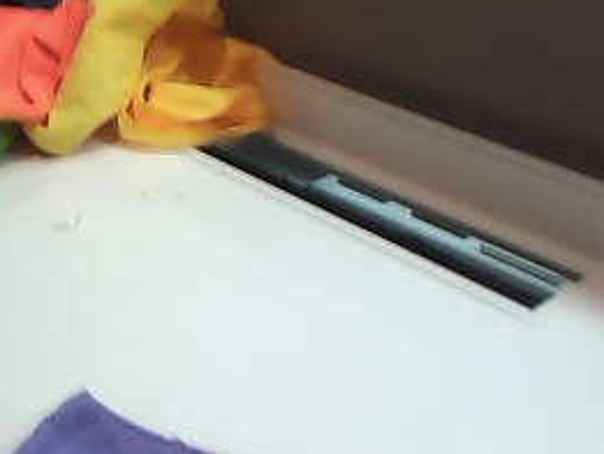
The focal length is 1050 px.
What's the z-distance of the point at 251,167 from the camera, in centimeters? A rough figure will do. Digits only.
87
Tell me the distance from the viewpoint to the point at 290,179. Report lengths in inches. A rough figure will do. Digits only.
34
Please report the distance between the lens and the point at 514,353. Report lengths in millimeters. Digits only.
657
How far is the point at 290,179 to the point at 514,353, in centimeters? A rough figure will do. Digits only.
27
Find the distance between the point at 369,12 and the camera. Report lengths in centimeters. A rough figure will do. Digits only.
86
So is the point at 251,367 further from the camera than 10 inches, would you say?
yes
